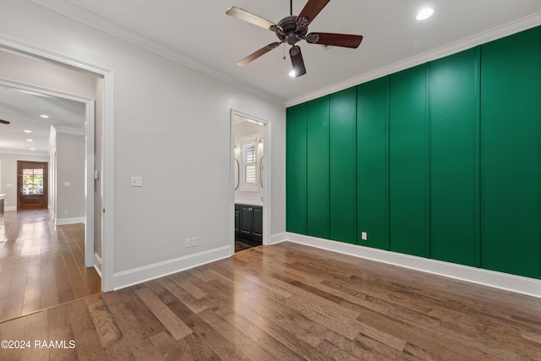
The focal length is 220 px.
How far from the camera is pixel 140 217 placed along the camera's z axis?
2.69 m

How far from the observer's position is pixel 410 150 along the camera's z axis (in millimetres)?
3201

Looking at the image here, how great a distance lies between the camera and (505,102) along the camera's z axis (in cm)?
254

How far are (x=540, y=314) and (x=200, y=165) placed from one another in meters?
4.10

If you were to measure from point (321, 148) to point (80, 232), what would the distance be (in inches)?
251

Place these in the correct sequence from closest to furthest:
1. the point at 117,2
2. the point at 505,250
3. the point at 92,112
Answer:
the point at 117,2, the point at 505,250, the point at 92,112

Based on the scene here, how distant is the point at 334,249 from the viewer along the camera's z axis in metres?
4.00

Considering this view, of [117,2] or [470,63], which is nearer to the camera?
[117,2]

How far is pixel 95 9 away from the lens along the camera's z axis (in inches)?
87.4

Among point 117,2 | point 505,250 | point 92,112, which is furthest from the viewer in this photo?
point 92,112

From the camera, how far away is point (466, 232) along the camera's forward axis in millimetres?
2754

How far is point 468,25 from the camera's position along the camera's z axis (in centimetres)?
247

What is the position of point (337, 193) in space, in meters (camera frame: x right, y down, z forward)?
(1.25, 0.24, 4.01)

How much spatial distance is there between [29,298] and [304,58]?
4361mm

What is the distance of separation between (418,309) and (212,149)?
3.24 m

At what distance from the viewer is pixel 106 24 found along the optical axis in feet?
7.81

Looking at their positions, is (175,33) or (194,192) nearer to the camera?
(175,33)

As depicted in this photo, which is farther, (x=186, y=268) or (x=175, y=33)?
(x=186, y=268)

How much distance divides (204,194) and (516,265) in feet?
13.1

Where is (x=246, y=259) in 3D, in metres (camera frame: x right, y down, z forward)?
(-0.39, 1.29, 3.49)

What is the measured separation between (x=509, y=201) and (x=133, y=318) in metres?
4.19

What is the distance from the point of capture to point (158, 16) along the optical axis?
2.32 metres

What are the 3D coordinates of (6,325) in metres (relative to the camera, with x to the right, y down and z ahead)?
(-2.23, 1.23, 1.82)
